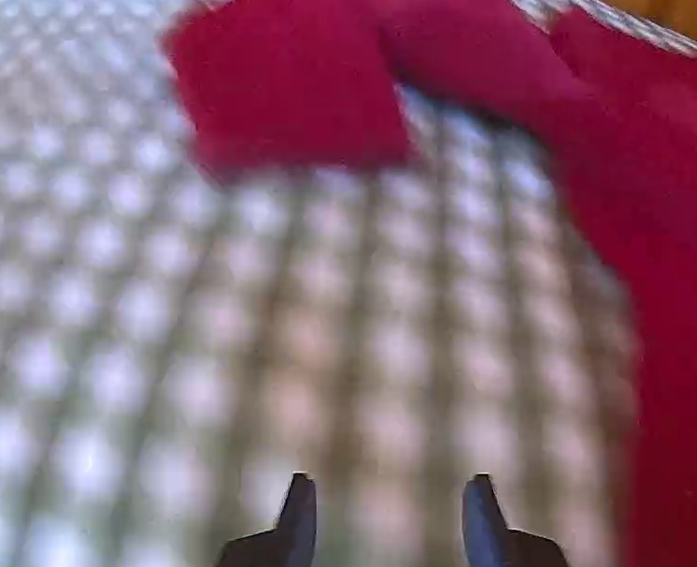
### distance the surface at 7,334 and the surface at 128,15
26.5 centimetres

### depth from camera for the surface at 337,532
14.8 centimetres

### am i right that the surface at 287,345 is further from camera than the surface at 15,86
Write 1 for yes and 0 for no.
0

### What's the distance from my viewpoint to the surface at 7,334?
18.1 centimetres

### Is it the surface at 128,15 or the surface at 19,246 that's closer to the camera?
The surface at 19,246

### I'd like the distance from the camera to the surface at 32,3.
36.3 centimetres

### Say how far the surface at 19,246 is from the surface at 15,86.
14.3 centimetres

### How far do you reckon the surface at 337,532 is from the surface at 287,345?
6.5 centimetres

